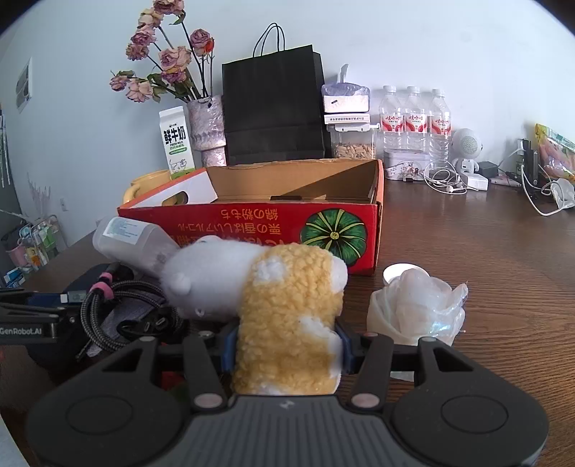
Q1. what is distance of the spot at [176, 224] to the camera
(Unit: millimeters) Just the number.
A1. 273

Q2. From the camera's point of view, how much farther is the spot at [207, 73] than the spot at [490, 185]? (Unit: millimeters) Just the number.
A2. 91

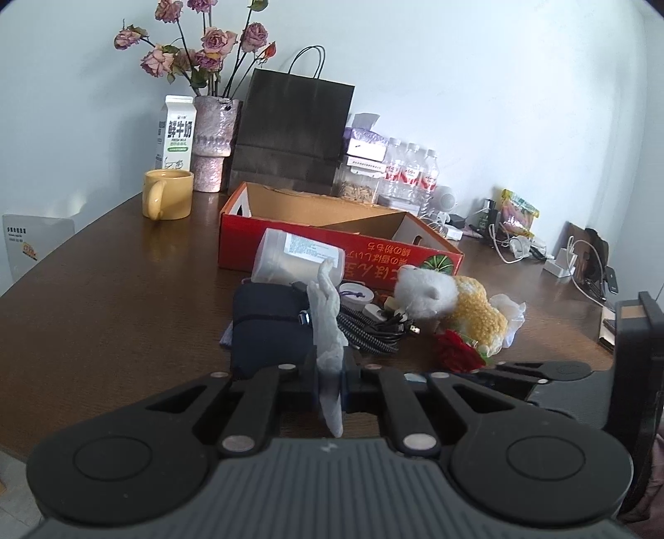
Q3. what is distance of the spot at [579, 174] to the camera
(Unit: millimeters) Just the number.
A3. 958

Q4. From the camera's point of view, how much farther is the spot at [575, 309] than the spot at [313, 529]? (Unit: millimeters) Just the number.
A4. 501

